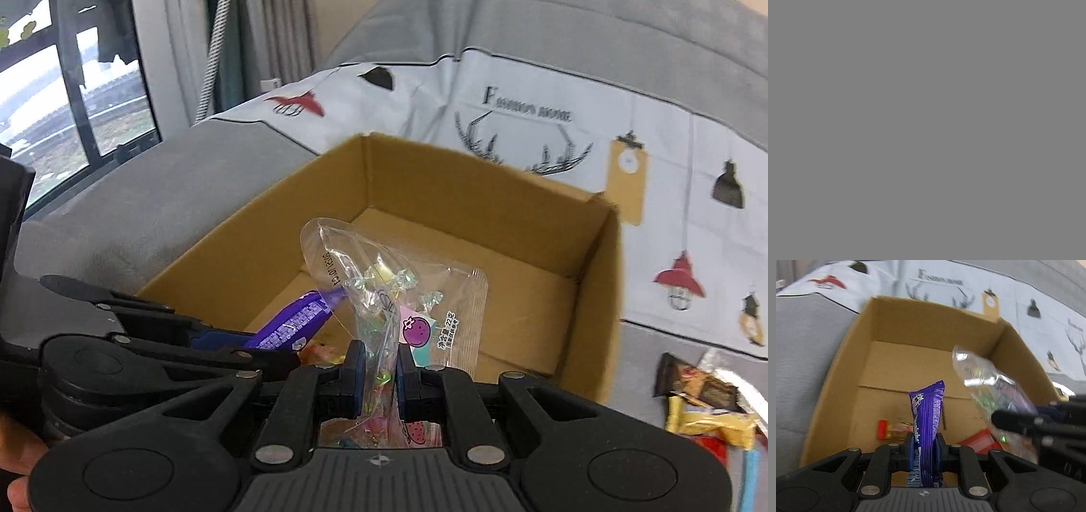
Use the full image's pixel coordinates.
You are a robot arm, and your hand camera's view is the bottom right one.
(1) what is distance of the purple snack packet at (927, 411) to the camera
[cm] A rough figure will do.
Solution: 15
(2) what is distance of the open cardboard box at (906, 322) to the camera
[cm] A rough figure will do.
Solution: 33
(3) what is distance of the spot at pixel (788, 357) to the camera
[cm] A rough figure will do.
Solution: 13
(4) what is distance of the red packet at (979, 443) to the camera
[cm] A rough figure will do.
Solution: 24
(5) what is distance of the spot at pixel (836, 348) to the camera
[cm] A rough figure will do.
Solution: 18
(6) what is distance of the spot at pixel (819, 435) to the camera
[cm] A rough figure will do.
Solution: 12
